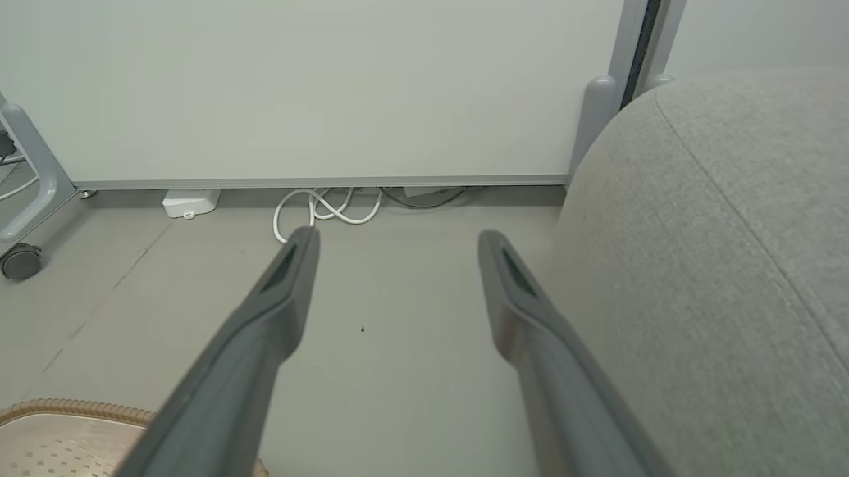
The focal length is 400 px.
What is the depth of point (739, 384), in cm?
14.5
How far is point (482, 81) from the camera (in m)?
0.570
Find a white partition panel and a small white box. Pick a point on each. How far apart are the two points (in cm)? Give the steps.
White partition panel: pixel (289, 51), depth ≈ 56.7 cm
Small white box: pixel (189, 203), depth ≈ 77.4 cm
Offset across the image ≈ 32.6 cm
Depth offset = 77.4 - 56.7 = 20.7 cm
Distance = √(offset across the image² + depth offset²) = √(32.6² + 20.7²) = 38.6 cm
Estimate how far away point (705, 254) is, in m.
0.184
